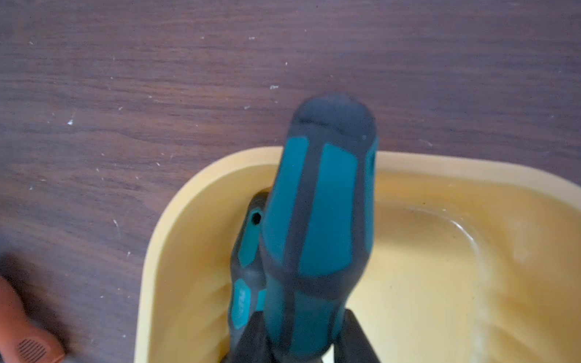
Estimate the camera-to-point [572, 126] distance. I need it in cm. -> 12.6
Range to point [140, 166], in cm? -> 17.3
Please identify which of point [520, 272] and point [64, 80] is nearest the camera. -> point [520, 272]
